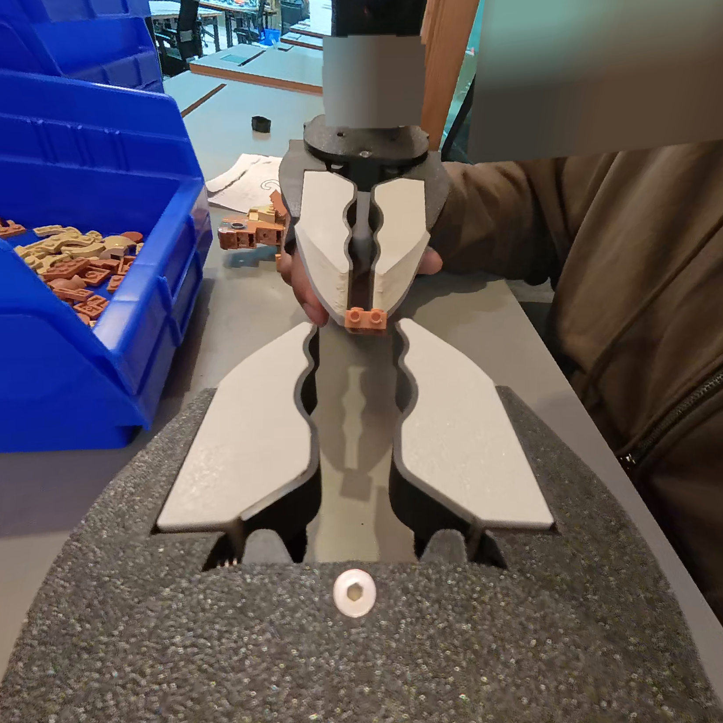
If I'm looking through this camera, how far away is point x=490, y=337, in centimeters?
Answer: 31.8 centimeters
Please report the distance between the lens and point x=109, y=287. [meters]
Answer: 0.238 meters
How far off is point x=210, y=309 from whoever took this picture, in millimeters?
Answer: 285 millimeters
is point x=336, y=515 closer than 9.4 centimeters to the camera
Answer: no
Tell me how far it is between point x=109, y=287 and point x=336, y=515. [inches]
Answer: 8.3 inches
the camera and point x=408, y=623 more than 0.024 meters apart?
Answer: yes
